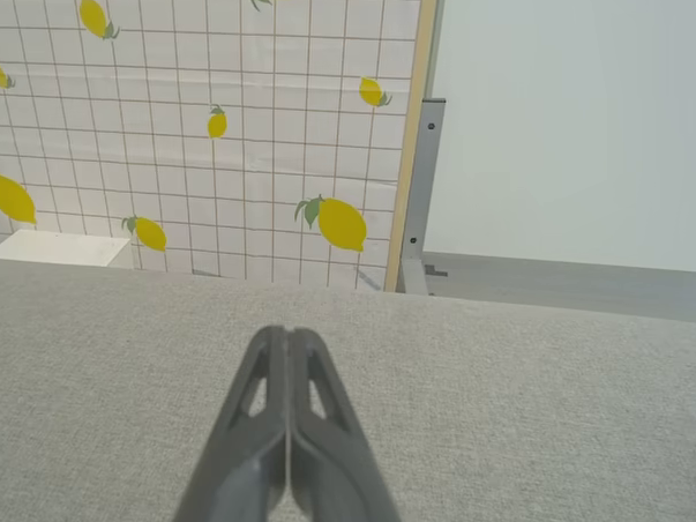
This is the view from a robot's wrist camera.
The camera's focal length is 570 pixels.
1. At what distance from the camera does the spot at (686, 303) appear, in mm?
The camera is 1213 millimetres from the spot at (686, 303).
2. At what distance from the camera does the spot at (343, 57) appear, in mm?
The camera is 843 millimetres from the spot at (343, 57).
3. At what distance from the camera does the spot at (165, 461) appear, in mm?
The camera is 274 millimetres from the spot at (165, 461).
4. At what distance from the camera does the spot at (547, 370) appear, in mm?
The camera is 383 millimetres from the spot at (547, 370).
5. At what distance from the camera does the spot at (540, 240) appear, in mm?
The camera is 1139 millimetres from the spot at (540, 240).
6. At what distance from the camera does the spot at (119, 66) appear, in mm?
The camera is 857 millimetres from the spot at (119, 66).
